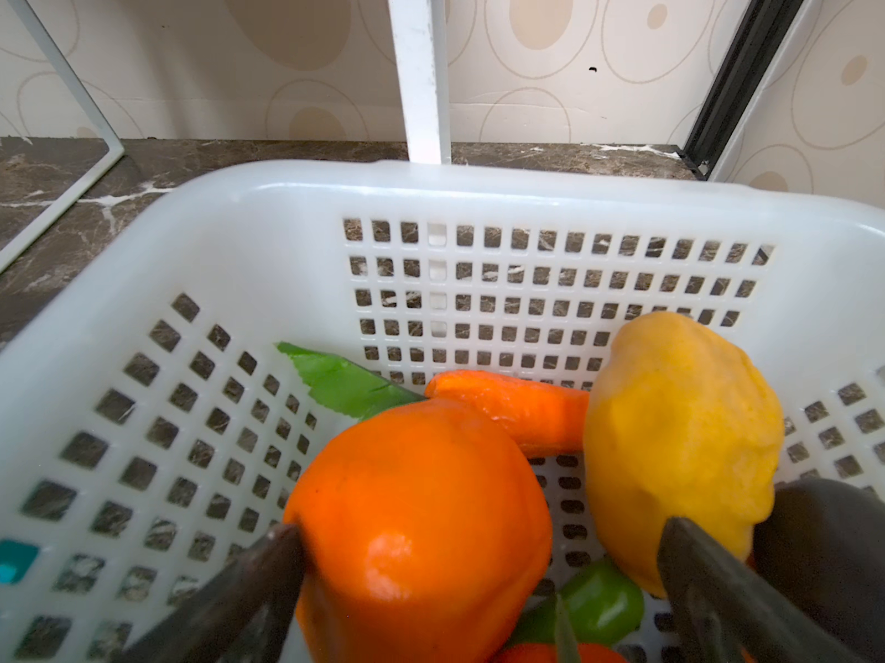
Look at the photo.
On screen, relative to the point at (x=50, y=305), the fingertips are lower.
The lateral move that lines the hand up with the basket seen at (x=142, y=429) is 9 cm left.
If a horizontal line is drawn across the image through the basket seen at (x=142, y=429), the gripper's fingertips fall below it.
